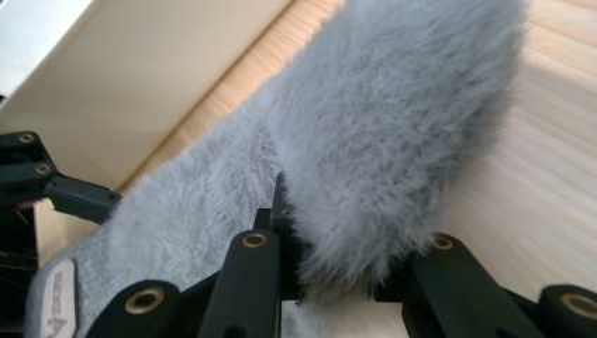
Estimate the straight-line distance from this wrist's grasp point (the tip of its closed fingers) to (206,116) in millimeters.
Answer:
147

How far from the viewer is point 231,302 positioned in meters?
0.05

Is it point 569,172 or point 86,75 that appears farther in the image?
point 86,75

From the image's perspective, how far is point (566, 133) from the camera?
0.12 m

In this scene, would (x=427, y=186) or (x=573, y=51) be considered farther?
(x=573, y=51)

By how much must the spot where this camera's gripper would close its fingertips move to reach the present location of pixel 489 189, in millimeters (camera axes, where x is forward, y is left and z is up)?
(9, -68, -2)

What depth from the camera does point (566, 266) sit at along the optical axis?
10.2cm

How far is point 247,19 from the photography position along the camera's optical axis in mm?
206

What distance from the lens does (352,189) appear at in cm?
7.2

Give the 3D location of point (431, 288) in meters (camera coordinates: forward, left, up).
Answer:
(0.057, -0.025, -0.022)

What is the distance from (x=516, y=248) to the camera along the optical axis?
11.1 centimetres

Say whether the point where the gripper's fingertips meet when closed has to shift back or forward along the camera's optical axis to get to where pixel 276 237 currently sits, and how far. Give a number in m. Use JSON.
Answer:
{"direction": "back", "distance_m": 0.037}

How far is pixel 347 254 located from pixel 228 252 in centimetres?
2.7

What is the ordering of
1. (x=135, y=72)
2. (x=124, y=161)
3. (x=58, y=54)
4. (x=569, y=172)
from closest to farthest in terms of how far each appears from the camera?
(x=569, y=172) < (x=58, y=54) < (x=135, y=72) < (x=124, y=161)

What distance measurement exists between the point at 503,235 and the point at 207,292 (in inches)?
4.24

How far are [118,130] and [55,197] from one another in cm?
6.9

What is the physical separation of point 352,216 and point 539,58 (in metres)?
0.12

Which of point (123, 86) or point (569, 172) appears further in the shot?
point (123, 86)

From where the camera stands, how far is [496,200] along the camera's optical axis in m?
0.12

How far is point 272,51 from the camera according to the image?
21.6 cm

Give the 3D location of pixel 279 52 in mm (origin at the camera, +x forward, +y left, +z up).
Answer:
(212, 13, 81)

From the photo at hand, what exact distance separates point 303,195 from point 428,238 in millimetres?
32

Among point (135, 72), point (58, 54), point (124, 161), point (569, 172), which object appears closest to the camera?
point (569, 172)

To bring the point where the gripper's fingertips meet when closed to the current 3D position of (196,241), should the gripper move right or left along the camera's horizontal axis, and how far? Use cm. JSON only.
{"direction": "left", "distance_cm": 5.1}

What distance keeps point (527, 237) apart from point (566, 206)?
1.7 centimetres

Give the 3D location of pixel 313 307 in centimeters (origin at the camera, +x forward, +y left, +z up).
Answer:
(8.2, -0.4, -3.7)

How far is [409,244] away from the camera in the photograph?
6.7 centimetres
